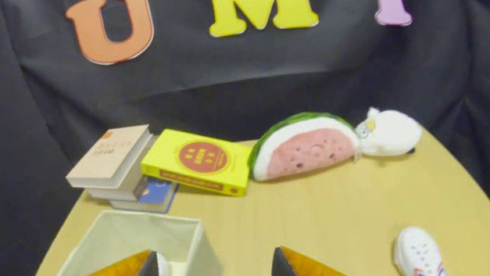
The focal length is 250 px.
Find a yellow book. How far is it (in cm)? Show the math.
Location: (199, 162)
Opposite edges: (149, 150), (248, 173)
Apparent size = √((248 - 149)² + (173 - 150)²) = 102 px
Physical size ≈ 26.1 cm
Depth = focal length × physical size / apparent size = 250 × 26.1 / 102 = 64.0 cm
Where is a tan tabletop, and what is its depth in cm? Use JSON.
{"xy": [336, 215], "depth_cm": 49.2}
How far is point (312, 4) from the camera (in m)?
0.65
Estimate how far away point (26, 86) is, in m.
0.77
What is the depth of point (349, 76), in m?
0.77
